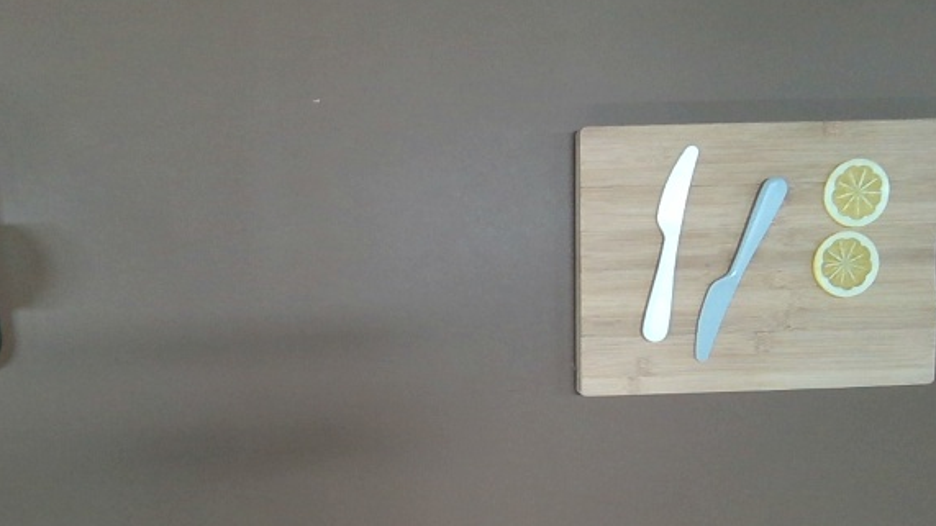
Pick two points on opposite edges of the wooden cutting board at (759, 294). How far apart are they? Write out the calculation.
Physical size ≈ 23.7 cm
Endpoints: (755, 123), (762, 388)
Apparent size = √((762 - 755)² + (388 - 123)²) = 265 px
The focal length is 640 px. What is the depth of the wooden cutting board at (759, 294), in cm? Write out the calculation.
Distance from the camera = focal length · physical size / apparent size = 640 · 23.7 / 265 = 57.2 cm
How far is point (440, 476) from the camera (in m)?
0.593
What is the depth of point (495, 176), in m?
0.565
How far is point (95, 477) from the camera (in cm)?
58.8
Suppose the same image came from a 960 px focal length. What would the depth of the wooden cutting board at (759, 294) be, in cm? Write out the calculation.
Distance from the camera = focal length · physical size / apparent size = 960 · 23.7 / 265 = 85.9 cm
